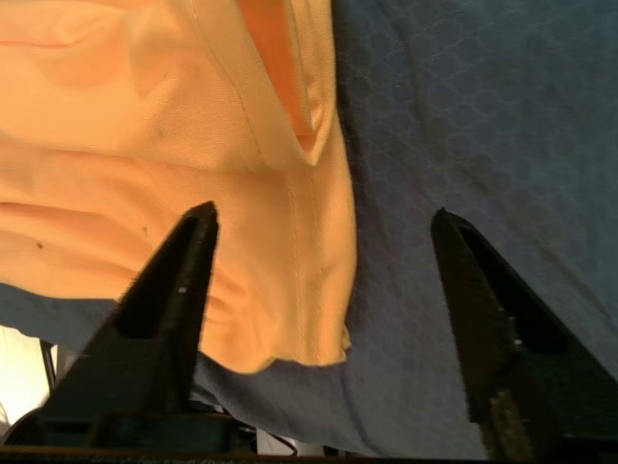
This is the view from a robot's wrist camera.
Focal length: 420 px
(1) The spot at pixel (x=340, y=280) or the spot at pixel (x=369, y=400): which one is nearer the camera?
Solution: the spot at pixel (x=340, y=280)
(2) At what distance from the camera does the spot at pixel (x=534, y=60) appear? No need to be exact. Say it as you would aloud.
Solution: one hundred thirty-nine millimetres
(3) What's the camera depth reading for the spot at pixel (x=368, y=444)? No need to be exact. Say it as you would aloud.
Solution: one hundred ninety-four millimetres
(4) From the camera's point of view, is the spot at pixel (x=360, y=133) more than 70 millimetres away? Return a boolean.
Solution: true
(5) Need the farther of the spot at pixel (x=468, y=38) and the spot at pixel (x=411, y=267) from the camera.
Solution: the spot at pixel (x=411, y=267)
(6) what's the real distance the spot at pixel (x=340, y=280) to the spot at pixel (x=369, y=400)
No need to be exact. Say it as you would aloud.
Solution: sixty-eight millimetres
